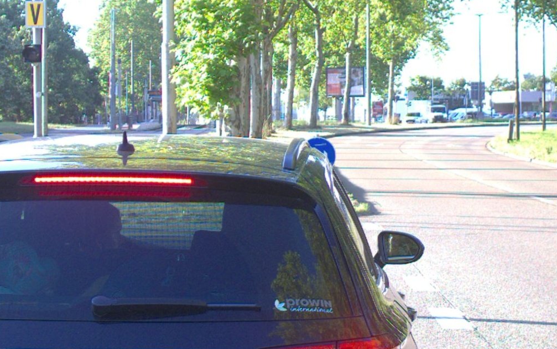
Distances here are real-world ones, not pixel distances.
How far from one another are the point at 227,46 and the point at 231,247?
3623 centimetres

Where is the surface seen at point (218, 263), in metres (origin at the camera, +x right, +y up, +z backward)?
(-0.15, -0.23, -4.84)

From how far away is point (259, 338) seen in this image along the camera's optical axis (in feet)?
15.9

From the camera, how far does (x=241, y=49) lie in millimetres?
40607

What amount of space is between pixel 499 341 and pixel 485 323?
1283 mm

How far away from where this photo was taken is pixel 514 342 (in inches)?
515

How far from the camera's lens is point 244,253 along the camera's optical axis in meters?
4.88

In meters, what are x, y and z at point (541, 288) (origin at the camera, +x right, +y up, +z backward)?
(2.41, -1.03, -17.37)

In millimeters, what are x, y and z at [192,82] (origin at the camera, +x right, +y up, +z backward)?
(-1845, 1977, -40853)

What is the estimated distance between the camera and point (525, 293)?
16.8m

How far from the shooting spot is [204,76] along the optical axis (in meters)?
40.8

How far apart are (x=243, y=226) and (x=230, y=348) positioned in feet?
1.24

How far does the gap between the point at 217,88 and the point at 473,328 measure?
88.4 ft

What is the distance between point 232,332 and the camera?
481cm

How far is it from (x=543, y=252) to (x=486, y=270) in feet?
9.31

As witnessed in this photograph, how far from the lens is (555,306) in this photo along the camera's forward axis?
51.7 feet

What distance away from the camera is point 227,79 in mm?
40758
